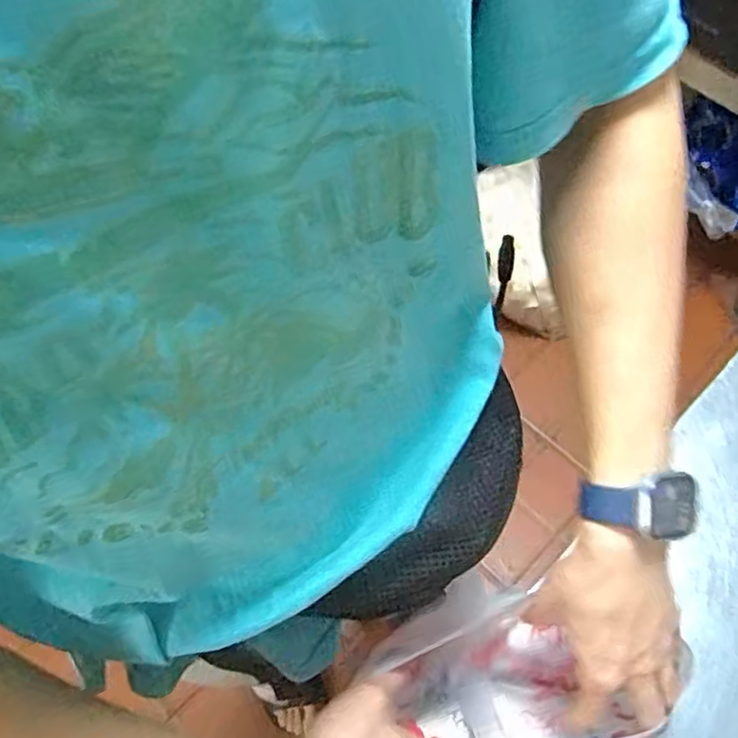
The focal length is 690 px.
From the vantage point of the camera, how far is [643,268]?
0.35 meters

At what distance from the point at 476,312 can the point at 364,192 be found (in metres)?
0.14

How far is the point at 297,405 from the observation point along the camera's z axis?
0.29 metres

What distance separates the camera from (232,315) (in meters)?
0.24

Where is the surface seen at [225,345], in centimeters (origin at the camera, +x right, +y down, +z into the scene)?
(-4.9, -0.7, 24.6)

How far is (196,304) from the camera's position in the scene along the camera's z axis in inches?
9.00

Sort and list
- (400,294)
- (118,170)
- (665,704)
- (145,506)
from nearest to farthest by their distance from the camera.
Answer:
(118,170) < (145,506) < (400,294) < (665,704)

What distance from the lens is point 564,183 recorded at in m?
0.38

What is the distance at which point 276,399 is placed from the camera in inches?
10.98

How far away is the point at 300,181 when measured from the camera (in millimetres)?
220

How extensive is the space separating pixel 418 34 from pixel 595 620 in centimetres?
31.8

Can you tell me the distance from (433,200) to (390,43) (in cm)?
6.9

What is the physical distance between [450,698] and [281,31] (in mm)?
476

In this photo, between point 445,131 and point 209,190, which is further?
point 445,131

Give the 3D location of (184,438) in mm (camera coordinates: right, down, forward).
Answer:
(-66, 26, 255)

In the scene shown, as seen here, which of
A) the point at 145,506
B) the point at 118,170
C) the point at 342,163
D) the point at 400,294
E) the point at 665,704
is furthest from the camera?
the point at 665,704

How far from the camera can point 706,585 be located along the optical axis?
0.55 metres

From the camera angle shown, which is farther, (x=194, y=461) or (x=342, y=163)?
(x=194, y=461)

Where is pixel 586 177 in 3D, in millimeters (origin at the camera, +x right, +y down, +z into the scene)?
(115, -99, 363)

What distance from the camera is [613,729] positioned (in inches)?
18.48

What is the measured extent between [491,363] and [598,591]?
0.14 metres

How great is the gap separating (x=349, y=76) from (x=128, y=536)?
0.18 metres

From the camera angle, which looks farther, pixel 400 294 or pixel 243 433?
pixel 400 294
